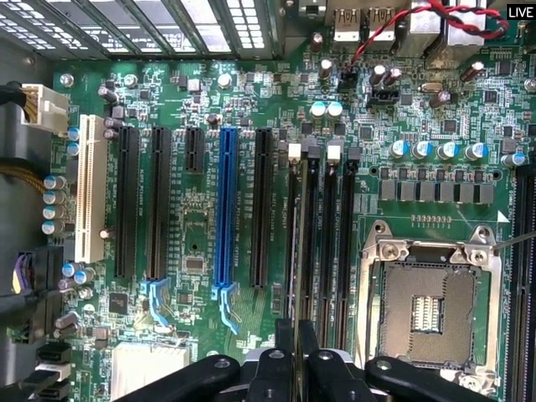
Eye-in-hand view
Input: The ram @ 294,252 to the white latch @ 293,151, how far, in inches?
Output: 2.3
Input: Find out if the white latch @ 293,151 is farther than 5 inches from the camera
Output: Yep
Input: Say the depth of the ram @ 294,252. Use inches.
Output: 7.5
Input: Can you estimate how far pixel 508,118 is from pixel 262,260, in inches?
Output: 6.2
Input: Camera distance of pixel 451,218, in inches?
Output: 7.2
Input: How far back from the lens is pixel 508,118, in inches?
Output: 7.1
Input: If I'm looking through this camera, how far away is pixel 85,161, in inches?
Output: 7.4
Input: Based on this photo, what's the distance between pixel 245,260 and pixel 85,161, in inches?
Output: 4.3
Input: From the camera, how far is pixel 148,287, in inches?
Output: 7.3
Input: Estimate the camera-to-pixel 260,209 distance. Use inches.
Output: 7.5
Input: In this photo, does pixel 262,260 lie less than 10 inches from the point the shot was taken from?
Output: Yep
